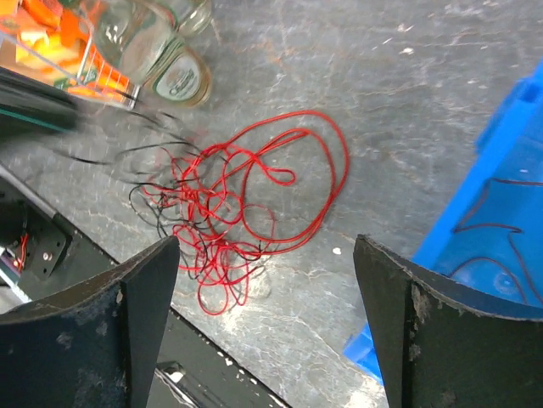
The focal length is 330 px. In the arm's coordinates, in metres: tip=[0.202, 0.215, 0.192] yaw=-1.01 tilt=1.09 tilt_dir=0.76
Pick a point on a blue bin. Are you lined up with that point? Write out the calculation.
Blue bin: at (481, 244)
Where the gripper would land if lowered straight down: (334, 252)
Error right in the picture: about 0.122 m
Error up in the picture: about 0.005 m
Picture right, in the arm's axes = (cos(yaw), sin(yaw)) = (cos(-1.01), sin(-1.01)) = (0.532, -0.847)
Picture up, in the arm's axes = (-sin(yaw), cos(yaw)) = (0.847, 0.532)
Move = error right * picture right + error up * picture up = 0.122 * (0.532, -0.847) + 0.005 * (0.847, 0.532) = (0.069, -0.101) m
New position = tip + move = (0.202, 0.215) + (0.069, -0.101) = (0.271, 0.114) m
Distance to move = sqrt(0.069^2 + (-0.101)^2) = 0.122 m
Lined up (within 0.02 m)? 0.122 >= 0.02, so no
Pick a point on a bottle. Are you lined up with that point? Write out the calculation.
Bottle: at (137, 42)
Where the gripper would land if lowered straight down: (334, 252)
Error right in the picture: about -0.141 m
Error up in the picture: about 0.180 m
Picture right, in the arm's axes = (cos(yaw), sin(yaw)) = (cos(-1.01), sin(-1.01)) = (0.532, -0.847)
Picture up, in the arm's axes = (-sin(yaw), cos(yaw)) = (0.847, 0.532)
Move = error right * picture right + error up * picture up = -0.141 * (0.532, -0.847) + 0.180 * (0.847, 0.532) = (0.077, 0.215) m
New position = tip + move = (0.202, 0.215) + (0.077, 0.215) = (0.279, 0.430) m
Distance to move = sqrt(0.077^2 + 0.215^2) = 0.228 m
Lined up (within 0.02 m)? 0.228 >= 0.02, so no
